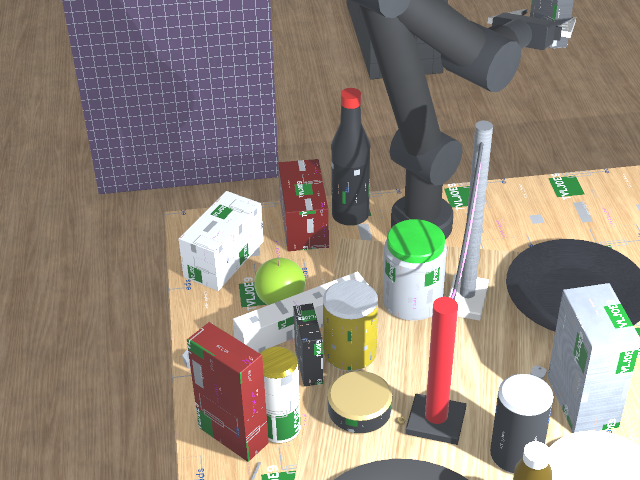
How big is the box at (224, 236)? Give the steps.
Actual size: about 15.4 cm
Edges: (187, 277), (256, 202)
Size in the image = sqrt((256 - 187)^2 + (277 - 202)^2) = 102 px
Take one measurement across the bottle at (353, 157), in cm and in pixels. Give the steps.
Actual size: about 5.8 cm
Edges: (331, 157), (369, 157)
Size in the image = 369 - 331 = 38 px
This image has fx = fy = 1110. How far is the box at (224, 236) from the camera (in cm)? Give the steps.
Distance from the camera = focal length * actual size / size in the image = 1110 * 15.4 / 102 = 167.6 cm
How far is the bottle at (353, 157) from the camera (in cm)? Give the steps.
Distance from the camera = focal length * actual size / size in the image = 1110 * 5.8 / 38 = 169.4 cm
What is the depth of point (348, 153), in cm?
167.3
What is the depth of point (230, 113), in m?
2.922
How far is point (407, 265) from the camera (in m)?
1.531
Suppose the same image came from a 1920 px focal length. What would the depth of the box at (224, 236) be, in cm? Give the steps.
Distance from the camera = focal length * actual size / size in the image = 1920 * 15.4 / 102 = 289.9 cm
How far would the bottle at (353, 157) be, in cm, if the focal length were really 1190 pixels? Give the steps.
Distance from the camera = focal length * actual size / size in the image = 1190 * 5.8 / 38 = 181.6 cm
